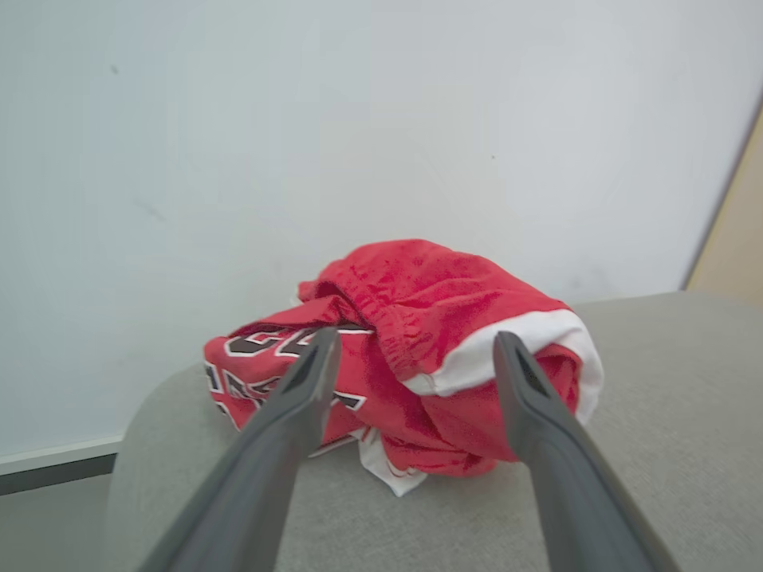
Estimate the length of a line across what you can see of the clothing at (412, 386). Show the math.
Real size ≈ 16.2 cm
Edges: (344, 259), (460, 476)
Apparent size = √((460 − 344)² + (476 − 259)²) = 246 px
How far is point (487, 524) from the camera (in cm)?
23.3
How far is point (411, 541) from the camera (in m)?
0.223
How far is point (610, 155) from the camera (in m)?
0.807
